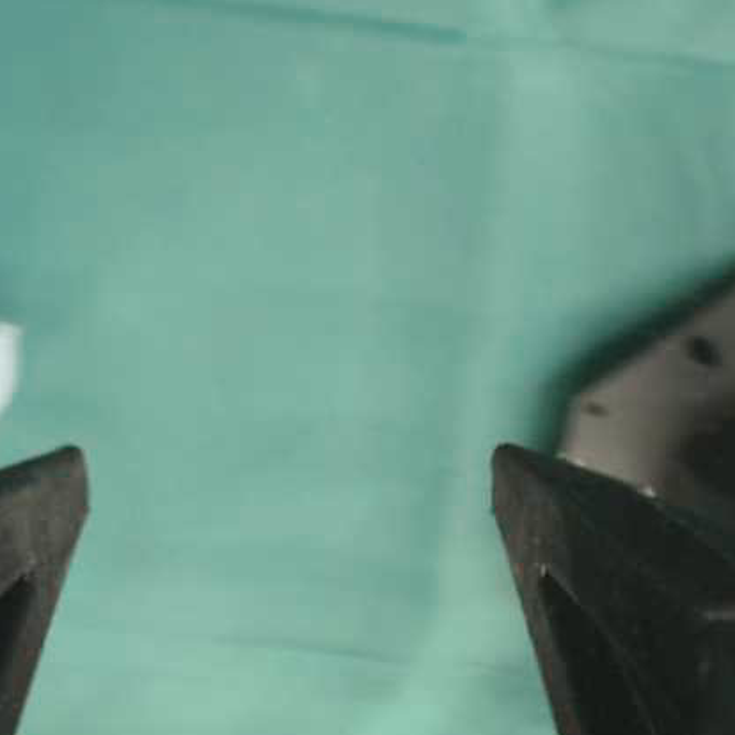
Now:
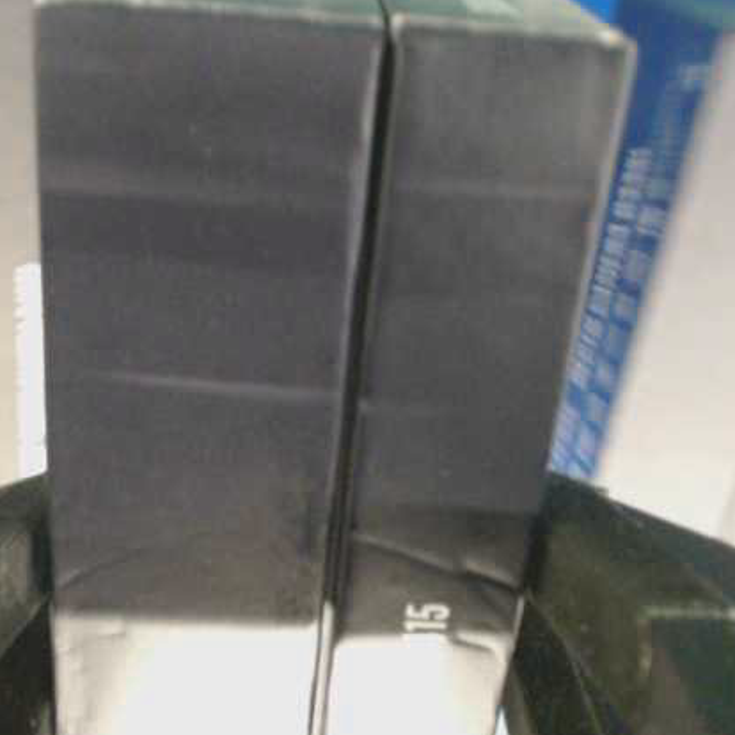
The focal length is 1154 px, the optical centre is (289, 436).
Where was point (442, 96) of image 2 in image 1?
out of view
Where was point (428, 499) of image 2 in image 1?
out of view
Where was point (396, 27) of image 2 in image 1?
out of view
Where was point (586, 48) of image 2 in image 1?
out of view
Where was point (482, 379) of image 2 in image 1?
out of view
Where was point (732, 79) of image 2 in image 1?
out of view
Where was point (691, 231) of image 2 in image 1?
out of view
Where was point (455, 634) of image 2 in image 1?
out of view
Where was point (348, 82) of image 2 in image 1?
out of view
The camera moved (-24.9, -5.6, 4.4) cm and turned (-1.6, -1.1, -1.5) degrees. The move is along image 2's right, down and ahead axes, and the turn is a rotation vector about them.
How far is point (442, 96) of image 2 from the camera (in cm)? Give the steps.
Same point in image 1: out of view, so can't triangulate
Depth ~ 10.1 cm
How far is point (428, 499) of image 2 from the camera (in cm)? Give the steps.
Same point in image 1: out of view, so can't triangulate
Depth ~ 12.0 cm
